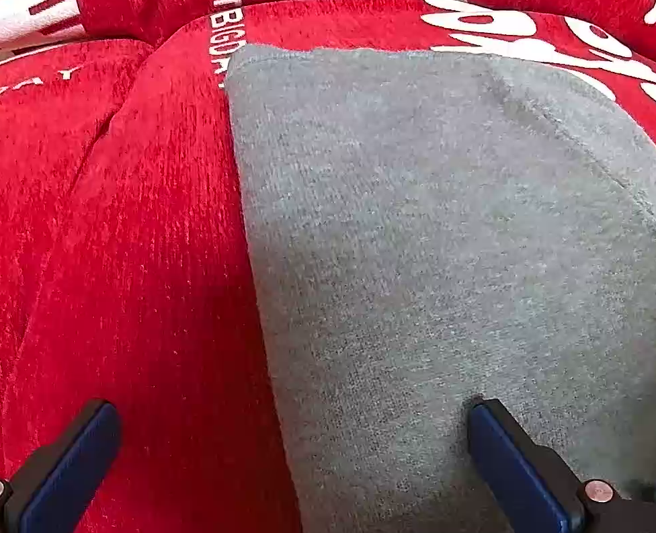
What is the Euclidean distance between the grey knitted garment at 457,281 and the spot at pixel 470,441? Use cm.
about 4.8 cm

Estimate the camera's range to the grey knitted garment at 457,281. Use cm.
about 12.4 cm

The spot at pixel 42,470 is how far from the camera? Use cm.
about 6.8 cm

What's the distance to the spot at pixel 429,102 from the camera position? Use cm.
about 18.4 cm

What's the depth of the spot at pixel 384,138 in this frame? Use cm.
about 16.3 cm

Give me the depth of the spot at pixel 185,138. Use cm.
about 23.4 cm

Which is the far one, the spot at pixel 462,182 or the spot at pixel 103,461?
the spot at pixel 462,182

